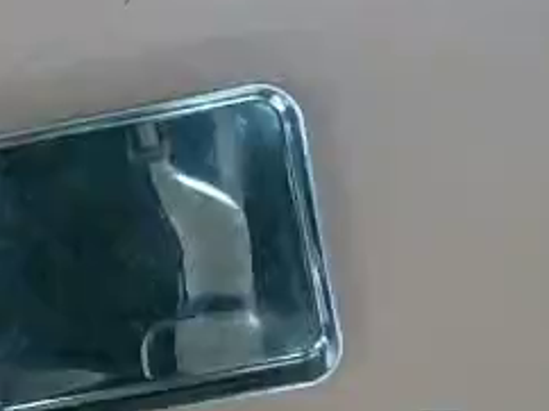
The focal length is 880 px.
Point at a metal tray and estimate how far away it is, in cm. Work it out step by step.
Pixel: (119, 262)
Endpoints: (92, 118), (143, 408)
Span in pixels = sqrt((143 - 92)^2 + (408 - 118)^2) = 294 px
Actual span ≈ 20.2 cm
Distance from the camera = focal length * actual span / span in pixels = 880 * 20.2 / 294 = 60.5 cm
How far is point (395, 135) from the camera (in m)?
0.573
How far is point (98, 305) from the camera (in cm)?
58.7
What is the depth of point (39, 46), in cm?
56.5
